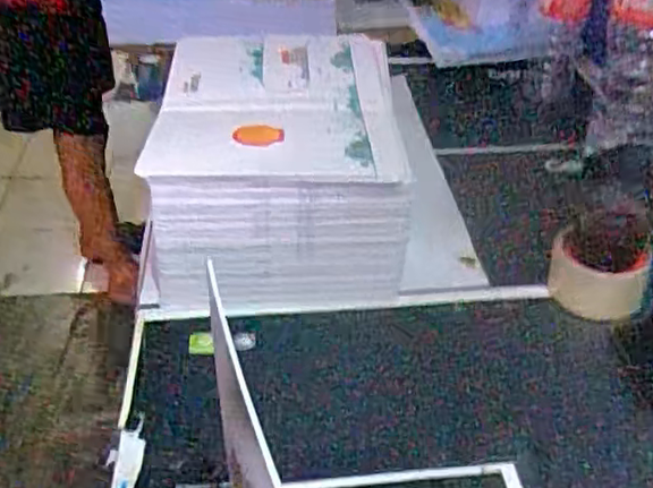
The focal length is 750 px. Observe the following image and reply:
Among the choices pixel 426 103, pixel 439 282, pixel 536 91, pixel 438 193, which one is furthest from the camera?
pixel 426 103

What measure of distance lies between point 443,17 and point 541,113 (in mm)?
354

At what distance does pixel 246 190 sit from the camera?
0.599 meters

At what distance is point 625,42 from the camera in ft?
2.591

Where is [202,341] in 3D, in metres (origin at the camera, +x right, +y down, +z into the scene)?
(-0.104, 0.082, 0.633)

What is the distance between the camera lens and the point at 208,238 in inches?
24.73

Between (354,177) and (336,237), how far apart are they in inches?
2.49

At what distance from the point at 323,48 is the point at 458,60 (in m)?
0.331

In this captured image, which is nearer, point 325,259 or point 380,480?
point 380,480

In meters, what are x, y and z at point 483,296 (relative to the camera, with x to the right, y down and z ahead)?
(0.144, 0.048, 0.685)

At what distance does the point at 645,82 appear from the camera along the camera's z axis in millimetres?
813

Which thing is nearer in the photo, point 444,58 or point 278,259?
point 278,259

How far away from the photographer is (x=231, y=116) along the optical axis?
0.703 m

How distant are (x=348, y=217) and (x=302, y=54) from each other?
0.833 ft

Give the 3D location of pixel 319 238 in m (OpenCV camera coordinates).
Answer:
(-0.006, -0.005, 0.631)

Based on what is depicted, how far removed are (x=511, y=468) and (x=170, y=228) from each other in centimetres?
32.4

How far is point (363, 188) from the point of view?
0.594 m

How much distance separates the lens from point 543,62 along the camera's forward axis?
1.015m

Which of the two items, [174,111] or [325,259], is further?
[174,111]

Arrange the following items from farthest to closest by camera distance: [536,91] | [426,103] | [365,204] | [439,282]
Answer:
[426,103], [536,91], [439,282], [365,204]

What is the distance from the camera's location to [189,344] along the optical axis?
0.637 metres

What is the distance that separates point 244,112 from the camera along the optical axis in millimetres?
700

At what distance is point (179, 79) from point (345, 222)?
277mm
